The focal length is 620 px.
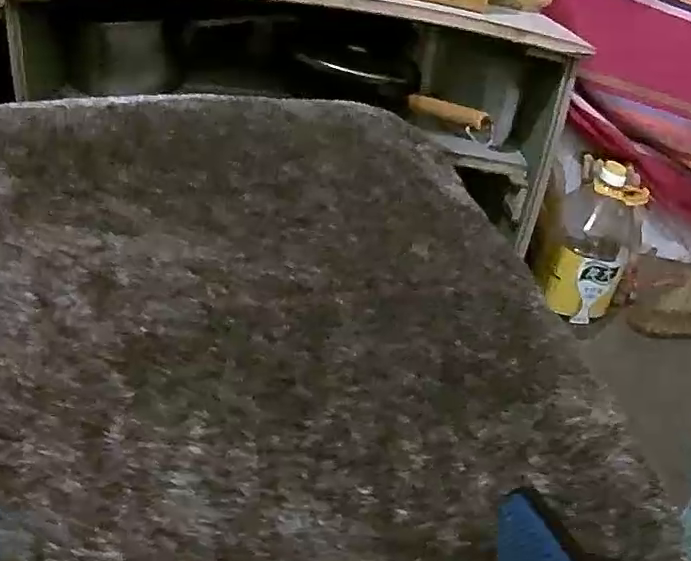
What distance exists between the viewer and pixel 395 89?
78.2 centimetres

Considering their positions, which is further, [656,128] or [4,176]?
[656,128]

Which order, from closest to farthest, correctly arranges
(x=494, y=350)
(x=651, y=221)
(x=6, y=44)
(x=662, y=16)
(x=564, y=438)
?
1. (x=564, y=438)
2. (x=494, y=350)
3. (x=6, y=44)
4. (x=662, y=16)
5. (x=651, y=221)

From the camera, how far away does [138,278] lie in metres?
0.265

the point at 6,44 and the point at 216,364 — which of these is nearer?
the point at 216,364

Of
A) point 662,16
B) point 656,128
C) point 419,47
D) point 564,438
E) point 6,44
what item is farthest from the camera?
point 656,128

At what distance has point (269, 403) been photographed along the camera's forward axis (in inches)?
8.56

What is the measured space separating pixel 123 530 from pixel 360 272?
0.541ft

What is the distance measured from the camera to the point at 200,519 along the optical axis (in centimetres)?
17.4

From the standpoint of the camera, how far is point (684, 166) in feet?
3.993

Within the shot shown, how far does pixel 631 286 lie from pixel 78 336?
126.3 centimetres

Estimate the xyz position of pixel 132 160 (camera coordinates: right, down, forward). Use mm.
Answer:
(-128, -75, 357)

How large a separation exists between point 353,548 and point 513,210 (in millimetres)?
747

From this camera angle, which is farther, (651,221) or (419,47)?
(651,221)

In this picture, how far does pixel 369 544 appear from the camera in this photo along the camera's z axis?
177mm

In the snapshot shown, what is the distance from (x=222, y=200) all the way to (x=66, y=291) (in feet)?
0.355

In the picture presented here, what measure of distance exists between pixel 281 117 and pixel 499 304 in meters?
0.223

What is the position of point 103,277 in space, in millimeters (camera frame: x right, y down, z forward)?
(-109, -2, 263)

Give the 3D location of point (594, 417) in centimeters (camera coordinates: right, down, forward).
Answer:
(10.3, 5.3, 23.3)

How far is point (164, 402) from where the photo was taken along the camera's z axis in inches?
8.29

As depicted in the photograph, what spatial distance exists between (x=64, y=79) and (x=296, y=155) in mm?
634

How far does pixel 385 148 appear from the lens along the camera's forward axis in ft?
1.323

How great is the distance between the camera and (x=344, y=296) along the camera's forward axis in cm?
27.3
